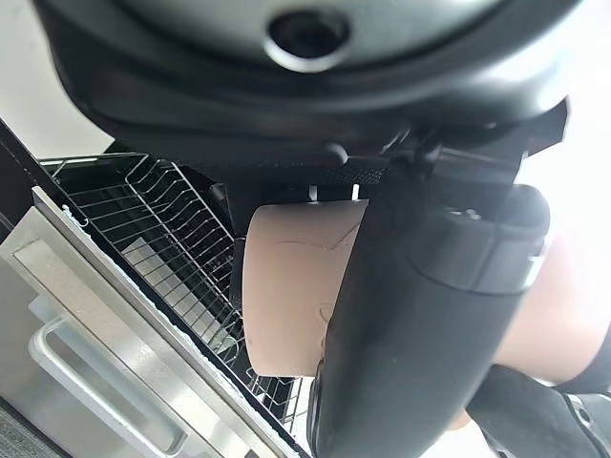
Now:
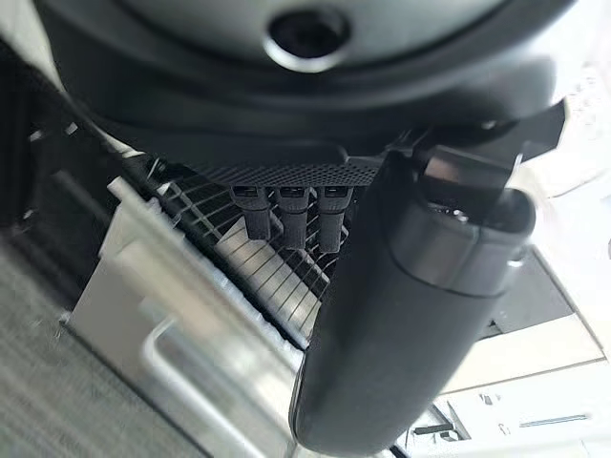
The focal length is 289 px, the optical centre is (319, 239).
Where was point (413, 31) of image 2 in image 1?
on the gripper
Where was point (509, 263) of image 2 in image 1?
on the gripper
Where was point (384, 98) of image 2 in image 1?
on the gripper
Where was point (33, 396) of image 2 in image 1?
out of view
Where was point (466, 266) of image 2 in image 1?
on the gripper
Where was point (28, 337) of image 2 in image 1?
out of view
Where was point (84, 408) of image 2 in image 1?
out of view
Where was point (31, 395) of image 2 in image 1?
out of view
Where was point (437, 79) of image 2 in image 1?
on the gripper
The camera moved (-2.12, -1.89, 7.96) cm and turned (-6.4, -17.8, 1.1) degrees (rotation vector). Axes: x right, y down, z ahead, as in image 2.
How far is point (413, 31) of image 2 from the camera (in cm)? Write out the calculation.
In image 1: it moves with the camera, so can't triangulate
Estimated depth ≈ 4.5 cm
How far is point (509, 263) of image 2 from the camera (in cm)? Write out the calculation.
In image 1: it moves with the camera, so can't triangulate
Estimated depth ≈ 6.1 cm
